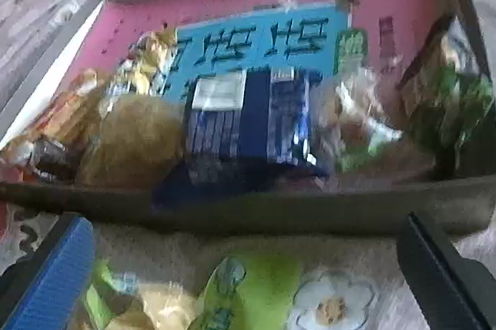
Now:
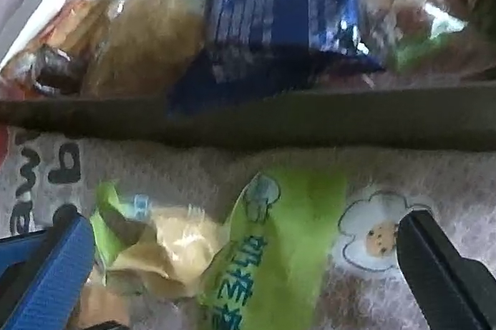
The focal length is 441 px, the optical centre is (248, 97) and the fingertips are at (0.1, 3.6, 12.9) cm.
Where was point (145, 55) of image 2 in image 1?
[133, 154]
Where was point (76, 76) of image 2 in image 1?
[70, 164]
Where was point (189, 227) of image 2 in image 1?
[170, 300]
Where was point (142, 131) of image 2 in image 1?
[130, 218]
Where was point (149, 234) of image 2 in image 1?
[136, 304]
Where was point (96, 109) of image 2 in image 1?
[88, 198]
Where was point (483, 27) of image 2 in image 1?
[416, 136]
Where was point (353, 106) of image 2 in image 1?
[305, 205]
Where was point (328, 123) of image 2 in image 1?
[285, 217]
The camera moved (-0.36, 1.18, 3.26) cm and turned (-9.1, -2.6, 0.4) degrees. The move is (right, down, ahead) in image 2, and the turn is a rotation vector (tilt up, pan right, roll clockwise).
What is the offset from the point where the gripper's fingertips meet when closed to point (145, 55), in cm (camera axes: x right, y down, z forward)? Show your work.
Match in image 1: (133, 154)
Lens distortion: too large to triangulate
Depth by eye ≈ 17.7 cm
Right of the camera = (x - centre x) × depth / focal length = (145 - 248) × 17.7 / 441 = -4.1 cm
Down from the camera = (y - centre y) × depth / focal length = (55 - 97) × 17.7 / 441 = -1.7 cm
Offset = (right, down, depth) - fingertips = (-4.1, -1.7, 17.7) - (0.1, 3.6, 12.9) = (-4.2, -5.3, 4.8) cm
Would the fingertips close on that exact spot? no
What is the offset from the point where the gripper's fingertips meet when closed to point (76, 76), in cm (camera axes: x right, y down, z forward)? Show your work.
Match in image 1: (70, 164)
Lens distortion: too large to triangulate
Depth by eye ≈ 20.8 cm
Right of the camera ≈ -8.6 cm
Down from the camera ≈ -1.1 cm
Offset = (right, down, depth) - fingertips = (-8.6, -1.1, 20.8) - (0.1, 3.6, 12.9) = (-8.7, -4.7, 7.9) cm
Would the fingertips close on that exact spot? no
